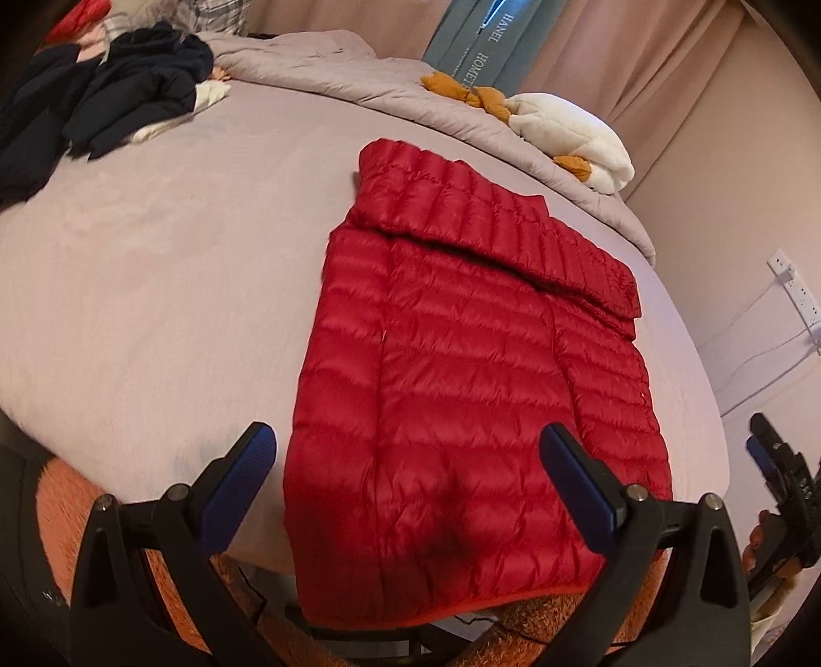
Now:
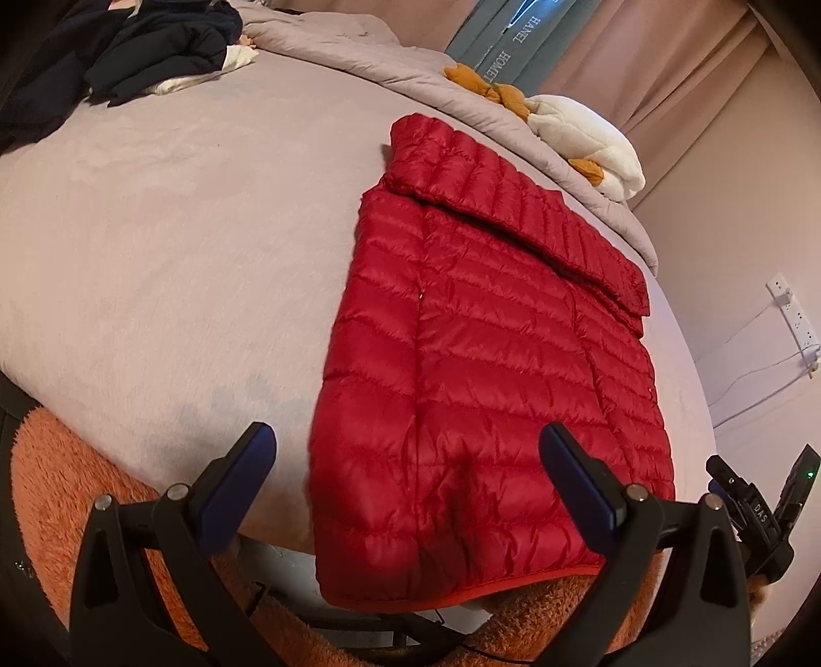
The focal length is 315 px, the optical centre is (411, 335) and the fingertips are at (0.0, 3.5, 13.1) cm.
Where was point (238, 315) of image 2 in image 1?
[217, 373]
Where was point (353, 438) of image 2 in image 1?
[317, 482]
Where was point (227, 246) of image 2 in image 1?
[203, 306]
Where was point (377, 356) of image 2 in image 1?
[338, 404]
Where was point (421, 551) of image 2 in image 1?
[383, 578]
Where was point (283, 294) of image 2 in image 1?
[254, 349]
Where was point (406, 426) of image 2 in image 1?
[365, 468]
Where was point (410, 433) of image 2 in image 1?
[370, 475]
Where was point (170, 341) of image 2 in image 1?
[161, 401]
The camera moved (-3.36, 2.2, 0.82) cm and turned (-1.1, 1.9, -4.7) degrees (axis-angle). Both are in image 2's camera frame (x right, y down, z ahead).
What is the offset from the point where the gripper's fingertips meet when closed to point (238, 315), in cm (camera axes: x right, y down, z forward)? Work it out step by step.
Same point in image 1: (217, 373)
Lens distortion: too large to triangulate
Depth ~ 16.4 cm
Right of the camera ~ -10.1 cm
Down from the camera ~ -1.1 cm
From the fingertips = (right, down, depth) - fingertips = (-10.1, -1.1, 16.4) - (0.0, 3.5, 13.1) = (-10.1, -4.6, 3.3) cm
Would the fingertips close on that exact spot? no
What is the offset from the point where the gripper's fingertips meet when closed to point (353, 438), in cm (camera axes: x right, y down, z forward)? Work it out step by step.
Same point in image 1: (317, 482)
Lens distortion: too large to triangulate
Depth ~ 14.0 cm
Right of the camera ~ -2.7 cm
Down from the camera ~ 4.8 cm
From the fingertips = (right, down, depth) - fingertips = (-2.7, 4.8, 14.0) - (0.0, 3.5, 13.1) = (-2.7, 1.3, 0.9) cm
Would the fingertips close on that exact spot? maybe
